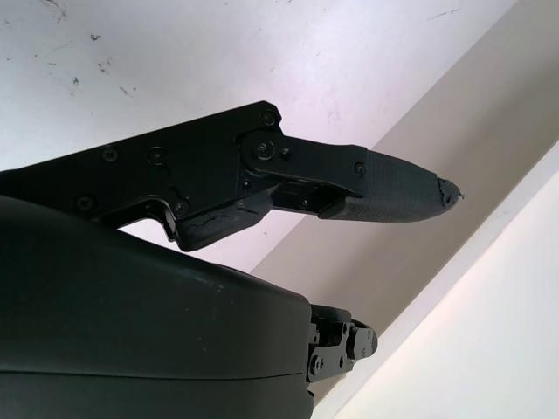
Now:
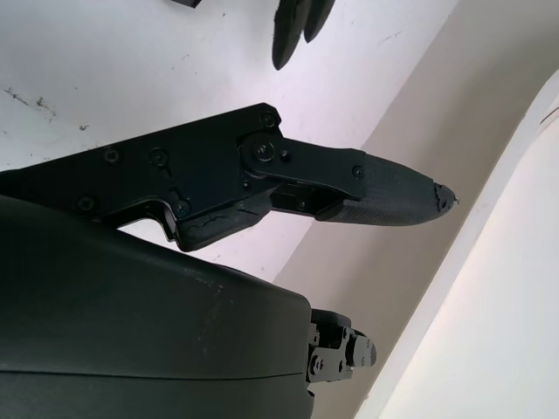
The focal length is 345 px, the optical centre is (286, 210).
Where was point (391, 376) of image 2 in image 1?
[374, 361]
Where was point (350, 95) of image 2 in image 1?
[389, 69]
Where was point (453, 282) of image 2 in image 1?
[456, 283]
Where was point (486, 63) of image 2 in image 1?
[545, 61]
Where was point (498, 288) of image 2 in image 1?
[500, 298]
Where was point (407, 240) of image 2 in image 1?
[418, 232]
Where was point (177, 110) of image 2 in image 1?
[200, 44]
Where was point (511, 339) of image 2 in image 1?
[502, 349]
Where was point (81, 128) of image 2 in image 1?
[94, 41]
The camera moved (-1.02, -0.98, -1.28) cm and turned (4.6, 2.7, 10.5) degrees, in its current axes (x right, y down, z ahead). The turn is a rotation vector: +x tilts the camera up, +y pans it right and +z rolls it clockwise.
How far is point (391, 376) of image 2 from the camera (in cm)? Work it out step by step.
Match in image 1: (374, 361)
Lens distortion: small
Corrected for the turn = (374, 361) rotated by (-4.6, -2.7, -10.5) degrees = (389, 375)
Shift in x = 389 - 391 = -2 px, too small to triangulate
Depth by eye ≈ 84.5 cm
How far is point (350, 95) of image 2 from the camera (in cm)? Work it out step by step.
Match in image 1: (389, 69)
Lens distortion: small
Corrected for the turn = (389, 69) rotated by (-4.6, -2.7, -10.5) degrees = (345, 87)
Shift in y = 87 - 95 = -8 px, too small to triangulate
Depth by eye ≈ 60.1 cm
